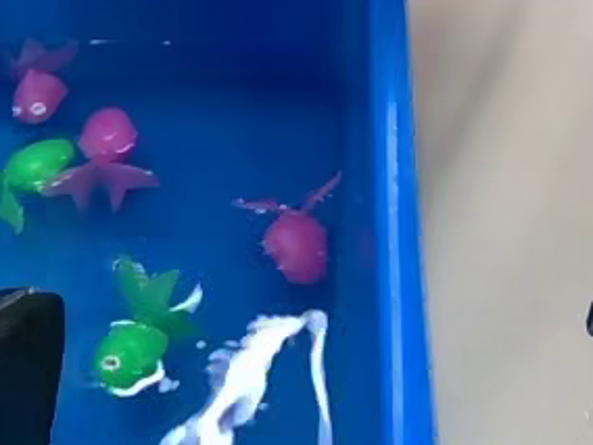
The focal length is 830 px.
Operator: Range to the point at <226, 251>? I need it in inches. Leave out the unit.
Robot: 9.0
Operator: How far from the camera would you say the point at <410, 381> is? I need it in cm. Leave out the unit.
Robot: 15.1
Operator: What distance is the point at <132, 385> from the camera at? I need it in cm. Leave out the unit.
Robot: 20.1
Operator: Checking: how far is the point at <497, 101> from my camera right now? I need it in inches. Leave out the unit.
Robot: 11.8
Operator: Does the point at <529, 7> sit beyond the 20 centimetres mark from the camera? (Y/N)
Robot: Y
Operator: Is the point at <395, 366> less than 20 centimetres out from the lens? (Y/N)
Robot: Y
